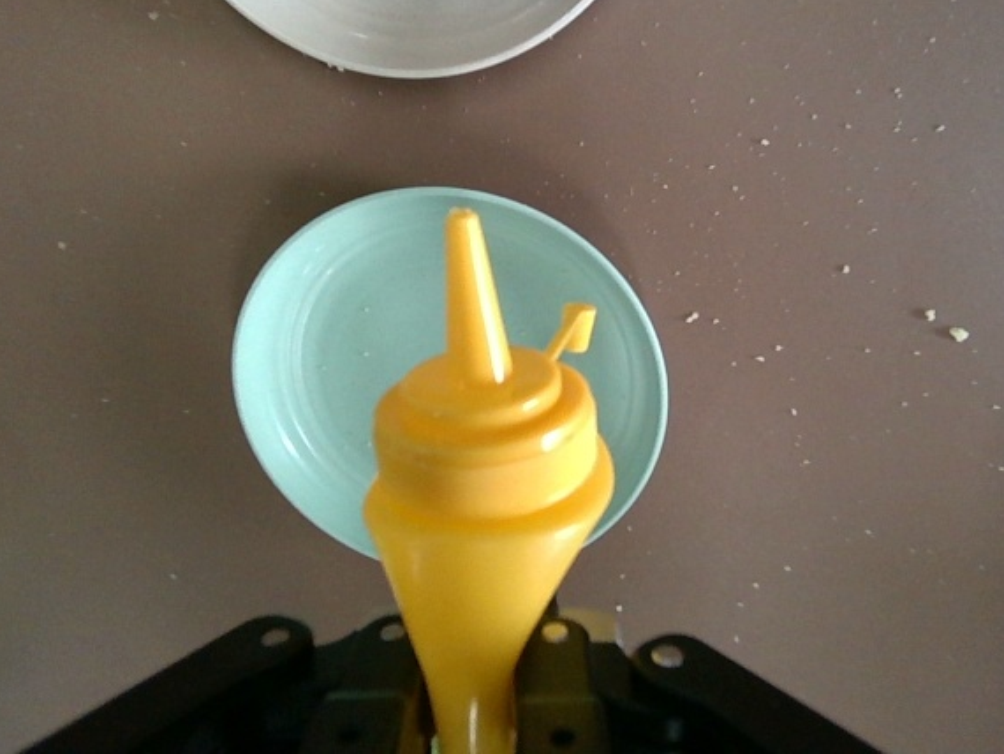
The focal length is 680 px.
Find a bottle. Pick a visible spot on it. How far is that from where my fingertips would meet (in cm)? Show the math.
Where the fingertips would meet: pixel (514, 582), depth ≈ 16.4 cm
Bottle: pixel (487, 492), depth ≈ 10.4 cm
Forward = object depth - fingertip depth = 10.4 - 16.4 = -6.0 cm
Right of the fingertips ≈ 0.0 cm
Down from the fingertips ≈ -3.6 cm
Total distance = √(forward² + right² + down²) = √((-6.0)² + 0.0² + (-3.6)²) = 7.0 cm
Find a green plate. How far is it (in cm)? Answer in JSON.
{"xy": [293, 351], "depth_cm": 32.2}
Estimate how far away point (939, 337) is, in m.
0.31
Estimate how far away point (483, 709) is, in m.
0.11
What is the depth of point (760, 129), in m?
0.28
